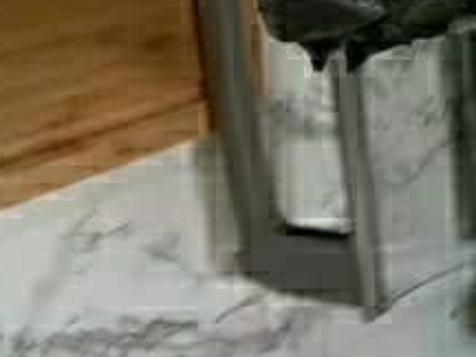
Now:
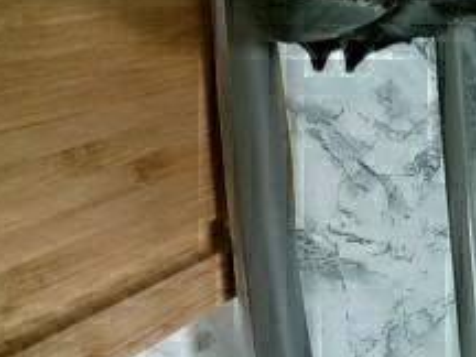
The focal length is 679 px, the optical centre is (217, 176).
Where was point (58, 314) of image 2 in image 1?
[99, 125]
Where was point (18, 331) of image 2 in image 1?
[75, 133]
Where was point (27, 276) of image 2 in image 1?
[80, 101]
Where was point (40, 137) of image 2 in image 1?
[84, 21]
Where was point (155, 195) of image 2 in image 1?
[159, 59]
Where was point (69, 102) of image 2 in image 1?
[100, 0]
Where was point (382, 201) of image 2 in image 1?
hidden
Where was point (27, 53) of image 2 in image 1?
out of view
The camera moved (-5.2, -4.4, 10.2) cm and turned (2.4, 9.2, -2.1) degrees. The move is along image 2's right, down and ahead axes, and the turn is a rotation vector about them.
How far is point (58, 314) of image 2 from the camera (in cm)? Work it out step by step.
Same point in image 1: (99, 125)
Lens distortion: small
Without the rotation = (99, 125) rotated by (-2.4, -9.2, 2.1) degrees = (-16, 146)
Disparity in y = 146 - 314 = -168 px
Pixels from centre = 146 - 176 = -30 px
Depth = (focal length × move down - pixels from centre × move ahead) / disparity = (679 × (-4.4) - (-30) × 10.2) / (-168) = (-2987.6 - (-306)) / (-168) = -2681.6 / (-168) = 16.0 cm
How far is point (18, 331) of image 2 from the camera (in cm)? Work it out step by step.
Same point in image 1: (75, 133)
Lens distortion: small
Without the rotation = (75, 133) rotated by (-2.4, -9.2, 2.1) degrees = (-42, 153)
Disparity in y = 153 - 331 = -178 px
Pixels from centre = 153 - 176 = -23 px
Depth = (focal length × move down - pixels from centre × move ahead) / disparity = (679 × (-4.4) - (-23) × 10.2) / (-178) = (-2987.6 - (-234.6)) / (-178) = -2753 / (-178) = 15.5 cm
